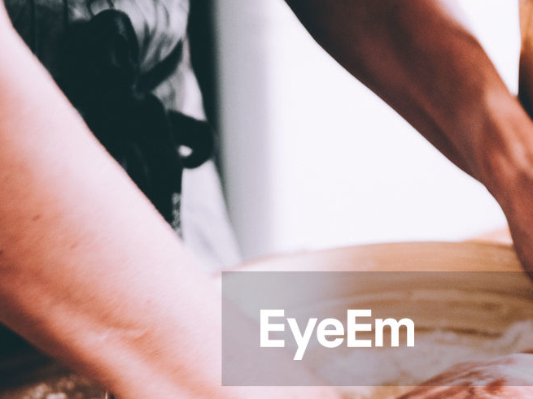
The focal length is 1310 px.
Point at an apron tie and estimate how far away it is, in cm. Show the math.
Location: (133, 108)
Opposite edges: (81, 23), (179, 227)
Size in pixels = √((179 − 81)² + (227 − 23)²) = 226 px
Physical size ≈ 13.1 cm
Distance from the camera = focal length × physical size / size in pixels = 1310 × 13.1 / 226 = 75.9 cm
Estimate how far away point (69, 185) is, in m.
0.55
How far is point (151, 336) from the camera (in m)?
0.57
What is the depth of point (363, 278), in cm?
75.1
